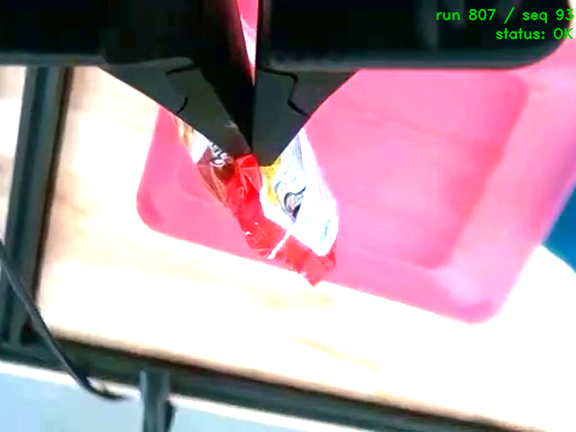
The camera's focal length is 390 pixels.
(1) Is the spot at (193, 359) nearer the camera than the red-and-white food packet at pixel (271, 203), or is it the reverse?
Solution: the red-and-white food packet at pixel (271, 203)
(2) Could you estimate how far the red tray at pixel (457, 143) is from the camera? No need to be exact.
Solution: 30 centimetres
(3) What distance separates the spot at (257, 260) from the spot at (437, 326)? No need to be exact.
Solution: 17 centimetres
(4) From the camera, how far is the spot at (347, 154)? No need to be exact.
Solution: 30 centimetres
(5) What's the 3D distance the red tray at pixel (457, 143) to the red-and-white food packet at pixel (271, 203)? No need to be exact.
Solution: 24 centimetres
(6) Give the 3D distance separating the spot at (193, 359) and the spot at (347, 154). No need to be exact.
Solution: 22 centimetres
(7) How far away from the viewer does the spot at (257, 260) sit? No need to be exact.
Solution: 32 centimetres
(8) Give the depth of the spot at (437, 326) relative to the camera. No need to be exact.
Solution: 35 centimetres
